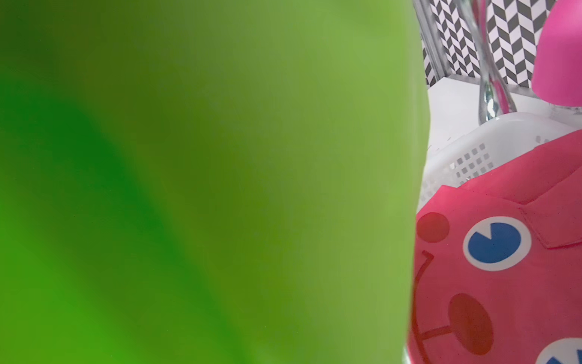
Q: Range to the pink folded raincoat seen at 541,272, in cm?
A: 16.8
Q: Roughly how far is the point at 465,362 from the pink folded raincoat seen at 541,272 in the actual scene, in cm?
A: 8.5
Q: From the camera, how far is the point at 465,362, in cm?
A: 16.8
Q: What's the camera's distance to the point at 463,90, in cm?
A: 49.0
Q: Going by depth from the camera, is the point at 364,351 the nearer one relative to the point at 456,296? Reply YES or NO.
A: YES
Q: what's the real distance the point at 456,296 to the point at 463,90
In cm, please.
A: 46.6
